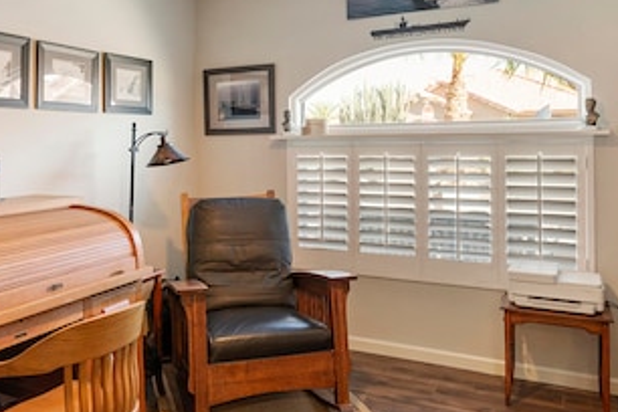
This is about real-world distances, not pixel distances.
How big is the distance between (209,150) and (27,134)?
4.86 ft

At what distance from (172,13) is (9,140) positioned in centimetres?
163

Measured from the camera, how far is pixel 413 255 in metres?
3.60

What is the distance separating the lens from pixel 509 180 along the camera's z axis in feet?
11.0

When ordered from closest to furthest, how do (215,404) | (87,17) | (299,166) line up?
(215,404)
(87,17)
(299,166)

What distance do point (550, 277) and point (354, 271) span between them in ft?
3.98

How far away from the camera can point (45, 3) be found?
2.99 meters

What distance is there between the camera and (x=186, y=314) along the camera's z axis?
265 centimetres

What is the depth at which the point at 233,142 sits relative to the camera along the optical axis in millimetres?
4126

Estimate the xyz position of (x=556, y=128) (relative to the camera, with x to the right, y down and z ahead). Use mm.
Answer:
(1349, -429, 3292)

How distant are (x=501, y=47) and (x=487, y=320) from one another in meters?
1.59

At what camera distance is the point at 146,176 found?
379 cm

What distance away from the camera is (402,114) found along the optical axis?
3.73m

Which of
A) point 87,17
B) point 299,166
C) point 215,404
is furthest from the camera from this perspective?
point 299,166

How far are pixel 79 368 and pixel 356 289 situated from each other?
2404mm

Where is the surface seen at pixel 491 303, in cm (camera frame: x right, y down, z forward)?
(106, 58, 348)

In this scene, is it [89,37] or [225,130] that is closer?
[89,37]

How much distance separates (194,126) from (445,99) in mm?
1797

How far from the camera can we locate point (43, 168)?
3.04m

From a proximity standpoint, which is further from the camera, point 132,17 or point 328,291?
point 132,17

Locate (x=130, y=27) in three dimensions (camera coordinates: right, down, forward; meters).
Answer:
(-1.16, -1.14, 3.58)

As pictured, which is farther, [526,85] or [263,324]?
[526,85]

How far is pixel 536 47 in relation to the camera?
3.33 m
